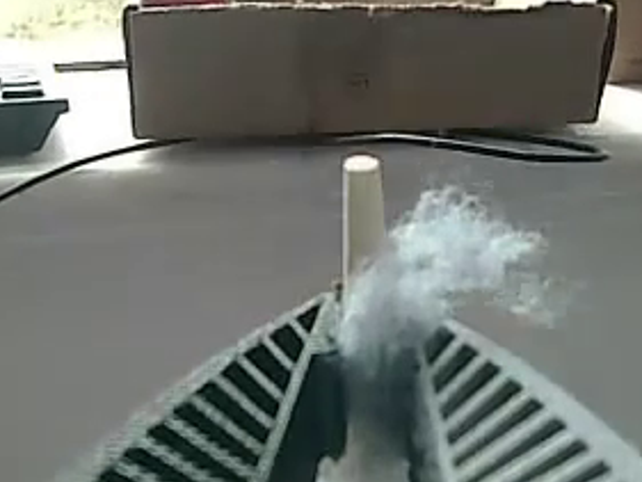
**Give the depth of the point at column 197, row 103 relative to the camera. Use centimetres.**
about 37.0cm

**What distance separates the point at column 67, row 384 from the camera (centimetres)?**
about 41.6cm

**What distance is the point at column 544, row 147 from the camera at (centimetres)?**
about 38.7cm

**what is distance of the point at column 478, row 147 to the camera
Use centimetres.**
about 38.3cm

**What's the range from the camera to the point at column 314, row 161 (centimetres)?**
about 37.8cm

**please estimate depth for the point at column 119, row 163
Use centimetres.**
about 36.9cm

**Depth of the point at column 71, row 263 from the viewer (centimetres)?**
about 38.9cm

